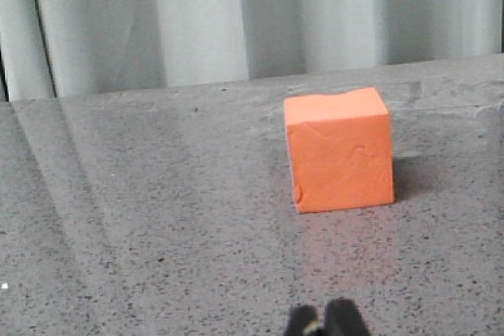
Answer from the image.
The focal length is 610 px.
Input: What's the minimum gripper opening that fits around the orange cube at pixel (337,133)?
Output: 0.060 m.
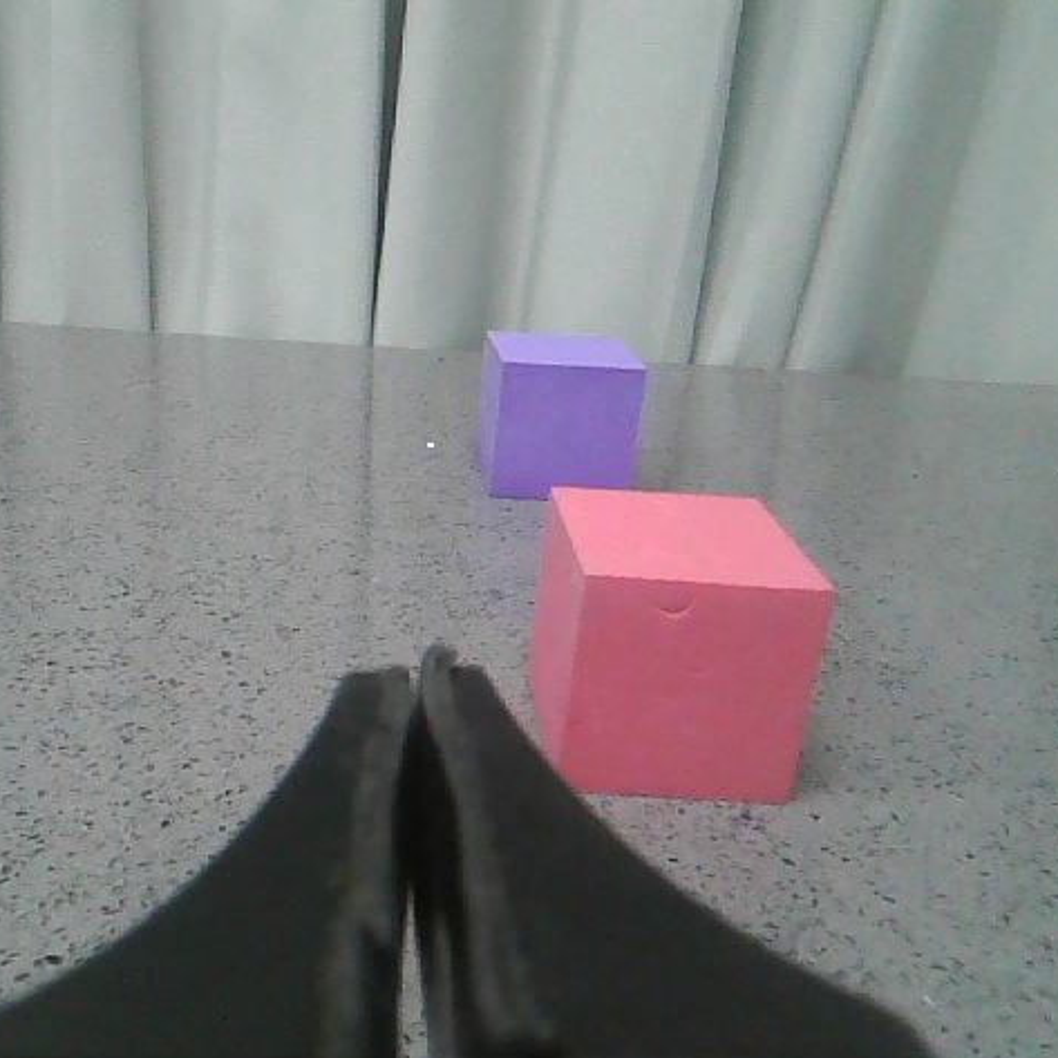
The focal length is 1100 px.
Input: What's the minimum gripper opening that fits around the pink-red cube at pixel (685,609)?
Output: 0.076 m.
